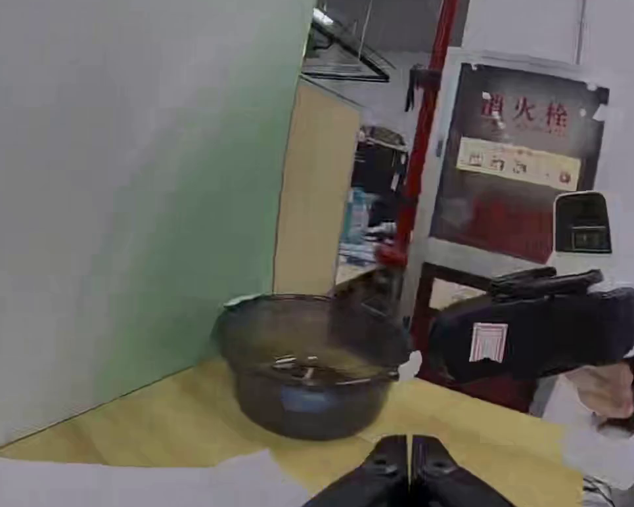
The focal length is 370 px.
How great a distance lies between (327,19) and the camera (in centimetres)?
628.7

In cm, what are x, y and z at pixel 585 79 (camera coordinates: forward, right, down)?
(100.4, 91.1, -65.8)

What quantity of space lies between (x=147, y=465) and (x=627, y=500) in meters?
1.86

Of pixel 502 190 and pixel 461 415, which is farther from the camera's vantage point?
pixel 502 190

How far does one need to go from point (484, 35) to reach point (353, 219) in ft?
3.85

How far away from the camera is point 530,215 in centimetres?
118.0

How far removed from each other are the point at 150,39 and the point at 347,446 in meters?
0.77

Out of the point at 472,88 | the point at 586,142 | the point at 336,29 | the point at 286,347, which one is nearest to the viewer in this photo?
the point at 286,347

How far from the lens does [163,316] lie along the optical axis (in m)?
0.71

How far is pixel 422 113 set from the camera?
62.47 inches

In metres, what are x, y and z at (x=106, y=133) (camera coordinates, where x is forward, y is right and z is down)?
(0.544, -0.352, -0.193)

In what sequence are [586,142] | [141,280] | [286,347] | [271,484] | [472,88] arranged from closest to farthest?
[271,484]
[141,280]
[286,347]
[586,142]
[472,88]

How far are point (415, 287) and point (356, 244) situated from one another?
2.353 feet

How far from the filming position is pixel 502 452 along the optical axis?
0.56m

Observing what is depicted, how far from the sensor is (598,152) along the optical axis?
1.02 meters

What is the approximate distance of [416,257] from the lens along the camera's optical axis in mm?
1438

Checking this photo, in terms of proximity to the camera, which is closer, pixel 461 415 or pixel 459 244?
pixel 461 415

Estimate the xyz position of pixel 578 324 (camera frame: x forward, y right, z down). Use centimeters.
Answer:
(14.8, 12.5, 3.4)

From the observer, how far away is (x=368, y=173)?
332.2cm

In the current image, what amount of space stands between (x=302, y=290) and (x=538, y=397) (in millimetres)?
1018

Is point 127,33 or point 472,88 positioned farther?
point 472,88

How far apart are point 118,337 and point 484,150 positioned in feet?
4.17

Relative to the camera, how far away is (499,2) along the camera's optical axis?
131.1cm
